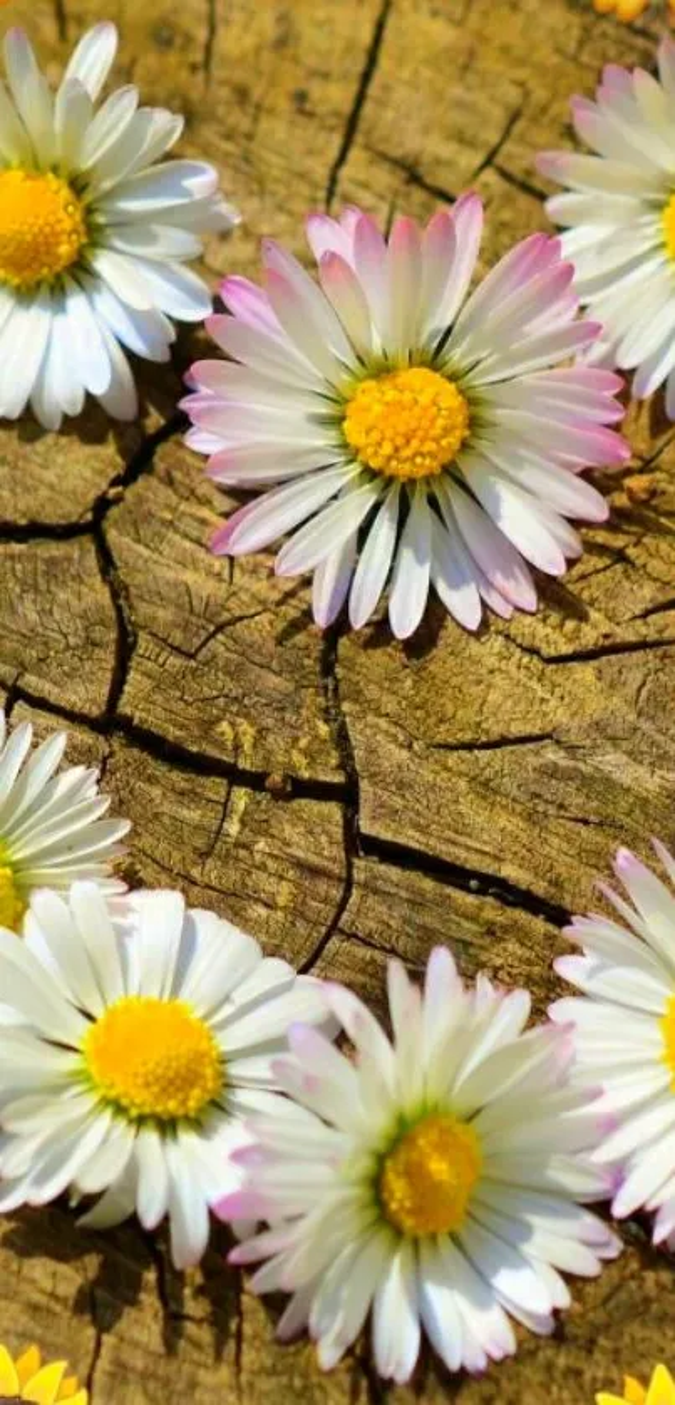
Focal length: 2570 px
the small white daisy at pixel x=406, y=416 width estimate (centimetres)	2.5
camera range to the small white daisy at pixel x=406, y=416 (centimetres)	14.7
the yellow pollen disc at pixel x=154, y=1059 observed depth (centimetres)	13.5
